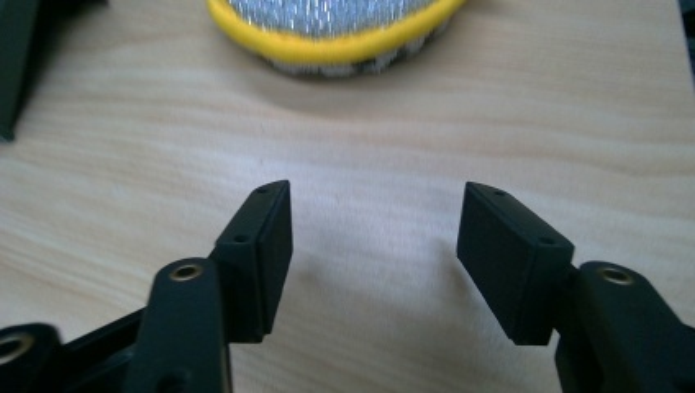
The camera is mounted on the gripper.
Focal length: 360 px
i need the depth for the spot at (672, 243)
approx. 11.2 centimeters
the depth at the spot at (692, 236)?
approx. 11.3 centimeters
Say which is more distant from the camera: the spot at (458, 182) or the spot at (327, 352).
the spot at (458, 182)
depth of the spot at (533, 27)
approx. 15.9 centimeters
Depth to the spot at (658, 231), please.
approx. 11.4 centimeters
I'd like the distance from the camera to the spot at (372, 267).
approx. 11.5 centimeters
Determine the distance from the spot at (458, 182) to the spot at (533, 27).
approx. 9.0 centimeters
